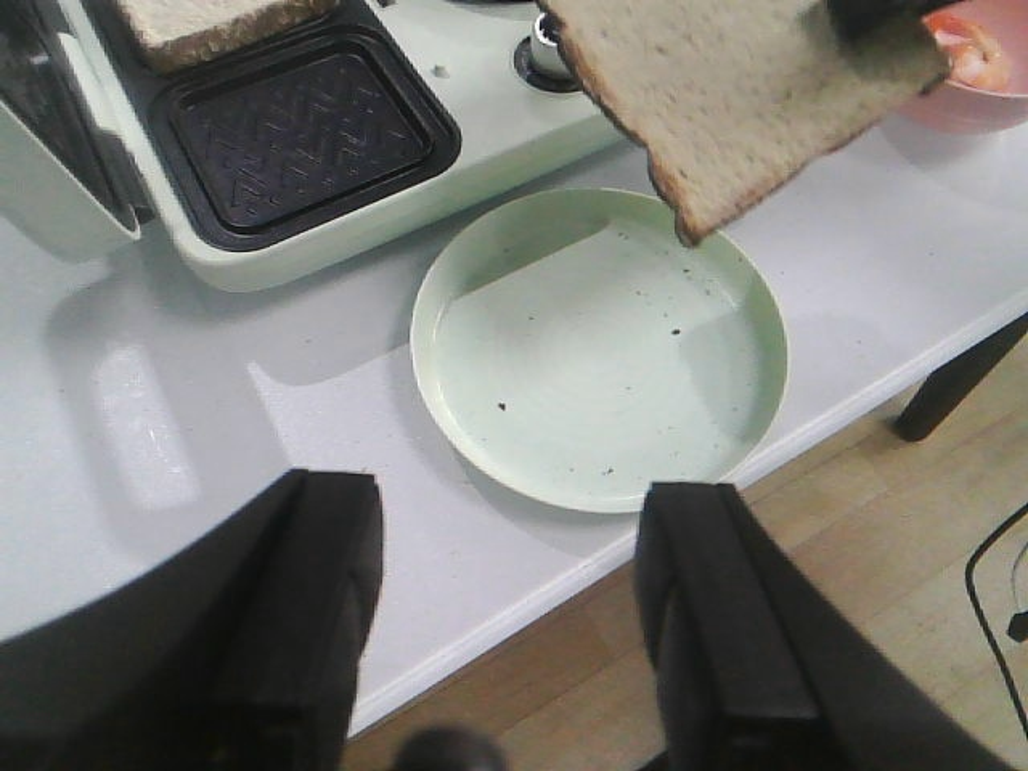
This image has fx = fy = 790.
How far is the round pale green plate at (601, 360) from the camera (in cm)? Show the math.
True span ≈ 18.3 cm
Edges: (412, 350), (786, 350)
Span in the image = 786 − 412 = 374 px
Distance from the camera = focal length × true span ÷ span in the image = 790 × 18.3 ÷ 374 = 38.7 cm
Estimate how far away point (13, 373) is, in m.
0.396
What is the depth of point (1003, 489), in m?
1.210
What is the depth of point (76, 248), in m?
0.306
